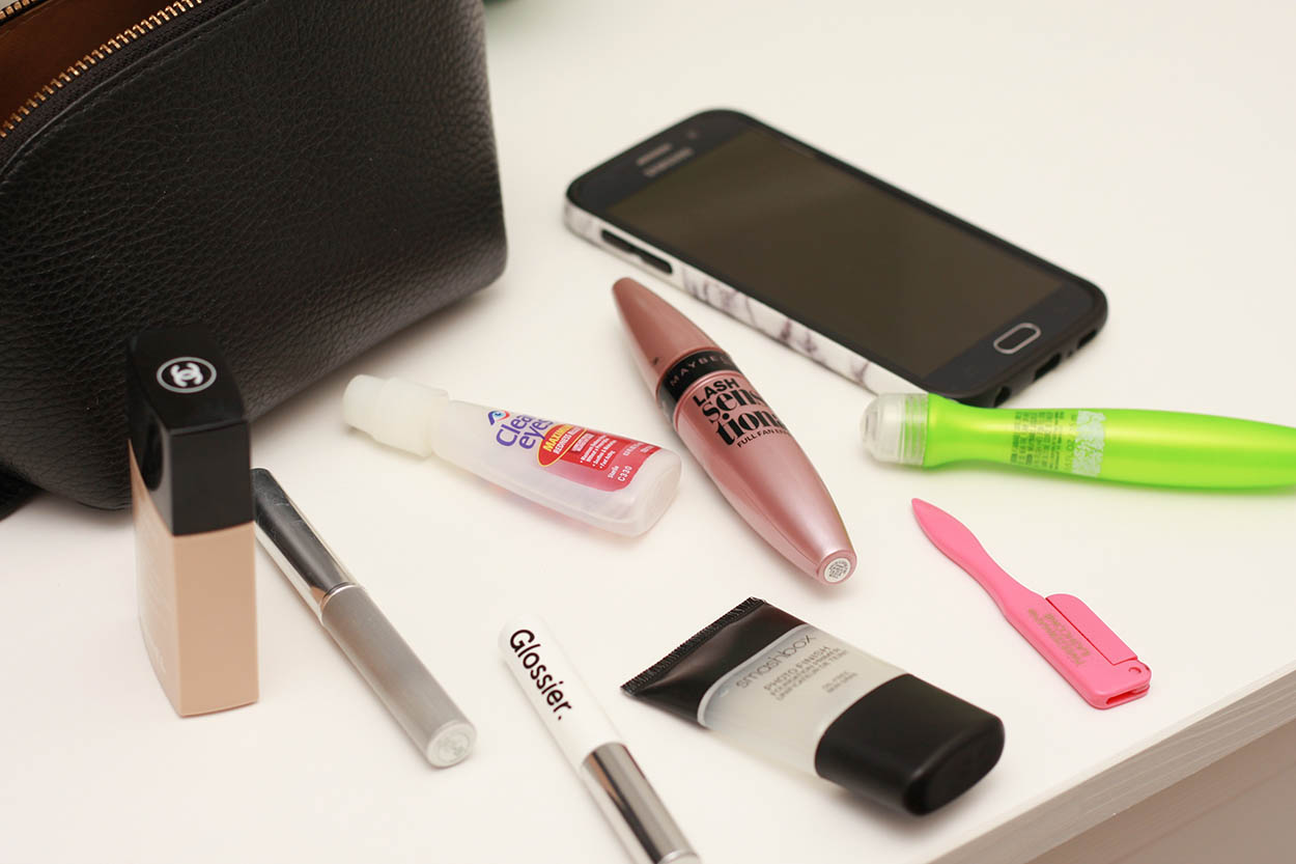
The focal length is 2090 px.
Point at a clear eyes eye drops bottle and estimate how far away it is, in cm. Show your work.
Pixel: (522, 453)
Endpoints: (342, 396), (672, 497)
Apparent size = √((672 - 342)² + (497 - 396)²) = 345 px
Physical size ≈ 8.5 cm
Depth = focal length · physical size / apparent size = 2090 · 8.5 / 345 = 51.5 cm
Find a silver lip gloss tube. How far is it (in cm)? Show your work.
Pixel: (361, 626)
Endpoints: (252, 474), (461, 759)
Apparent size = √((461 - 252)² + (759 - 474)²) = 353 px
Physical size ≈ 8.2 cm
Depth = focal length · physical size / apparent size = 2090 · 8.2 / 353 = 48.5 cm
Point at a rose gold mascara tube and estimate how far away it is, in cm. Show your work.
Pixel: (736, 435)
Endpoints: (617, 282), (843, 580)
Apparent size = √((843 - 617)² + (580 - 282)²) = 374 px
Physical size ≈ 9.2 cm
Depth = focal length · physical size / apparent size = 2090 · 9.2 / 374 = 51.4 cm
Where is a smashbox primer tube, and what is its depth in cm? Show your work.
Pixel: (824, 708)
Endpoints: (669, 655), (993, 765)
Apparent size = √((993 - 669)² + (765 - 655)²) = 342 px
Physical size ≈ 7.4 cm
Depth = focal length · physical size / apparent size = 2090 · 7.4 / 342 = 45.2 cm
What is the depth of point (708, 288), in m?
0.581
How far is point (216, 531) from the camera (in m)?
0.435
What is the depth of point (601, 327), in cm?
58.4
